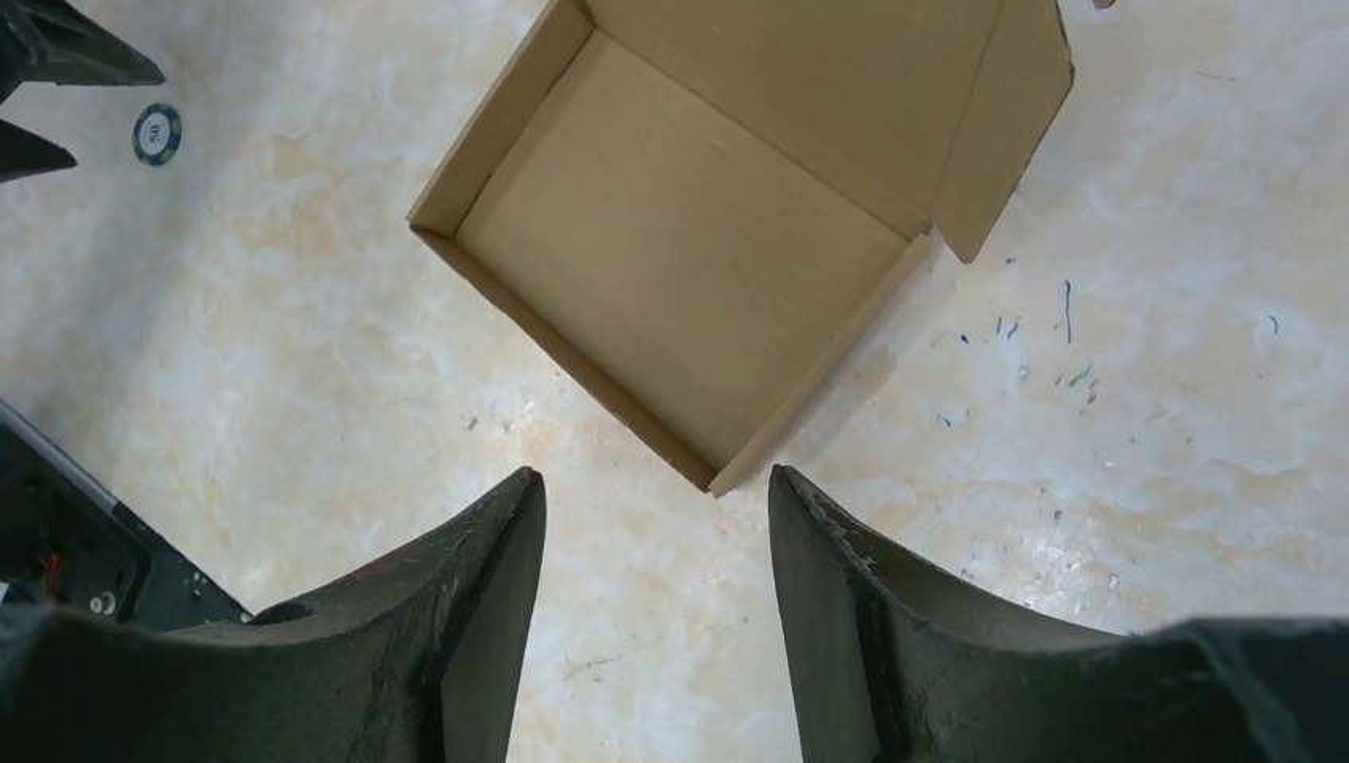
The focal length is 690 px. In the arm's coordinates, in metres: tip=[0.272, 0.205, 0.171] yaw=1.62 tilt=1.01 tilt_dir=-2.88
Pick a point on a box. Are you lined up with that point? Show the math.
Box: pixel (718, 151)
Where the gripper would land if lowered straight down: (777, 471)
Offset right in the picture ~ -0.023 m
Offset up in the picture ~ 0.145 m
Picture right, in the arm's axes = (cos(yaw), sin(yaw)) = (cos(1.62), sin(1.62)) = (-0.049, 0.999)
Picture up, in the arm's axes = (-sin(yaw), cos(yaw)) = (-0.999, -0.049)
Move = offset right * picture right + offset up * picture up = -0.023 * (-0.049, 0.999) + 0.145 * (-0.999, -0.049) = (-0.144, -0.030) m
Target = tip + move = (0.272, 0.205) + (-0.144, -0.030) = (0.128, 0.175) m
Distance to move = sqrt((-0.144)**2 + (-0.030)**2) = 0.147 m
Lined up (within 0.02 m)? 0.147 >= 0.02, so no
